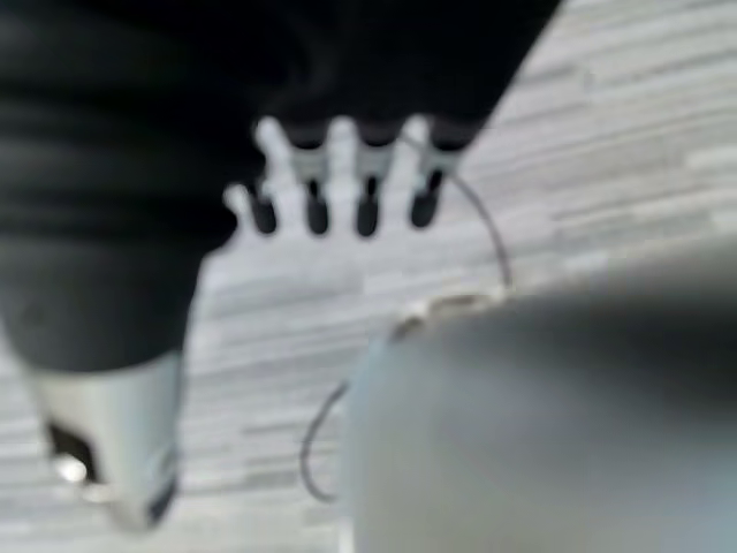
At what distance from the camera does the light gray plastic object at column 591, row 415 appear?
about 91mm
